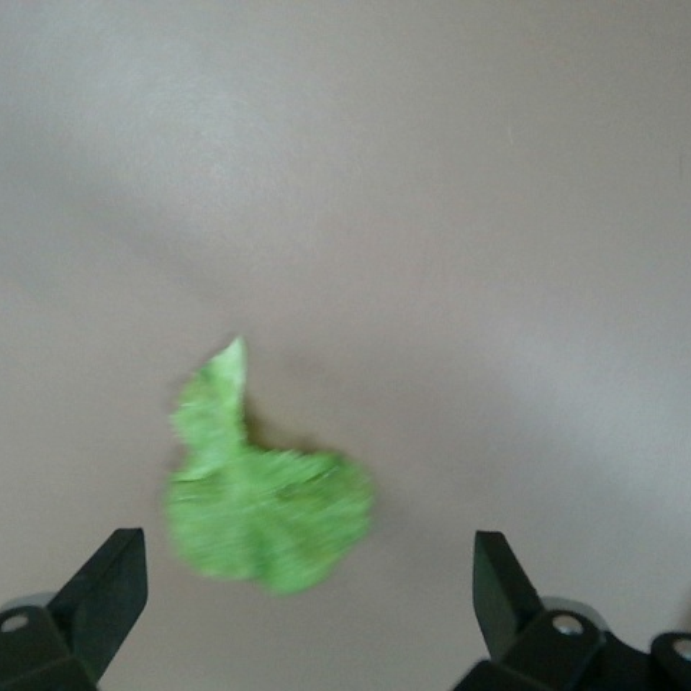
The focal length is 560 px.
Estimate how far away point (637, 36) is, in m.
0.320
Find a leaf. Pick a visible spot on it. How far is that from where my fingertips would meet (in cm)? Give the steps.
Where the fingertips would meet: at (309, 562), depth ≈ 16.4 cm
Leaf: at (271, 517), depth ≈ 36.2 cm
Ahead = object depth − fingertip depth = 36.2 − 16.4 = 19.8 cm
Right of the fingertips ≈ -3.7 cm
Down from the fingertips ≈ 4.5 cm
Distance = √(ahead² + right² + down²) = √(19.8² + (-3.7)² + 4.5²) = 20.6 cm
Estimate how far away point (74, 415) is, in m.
0.353
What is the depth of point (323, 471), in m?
0.355
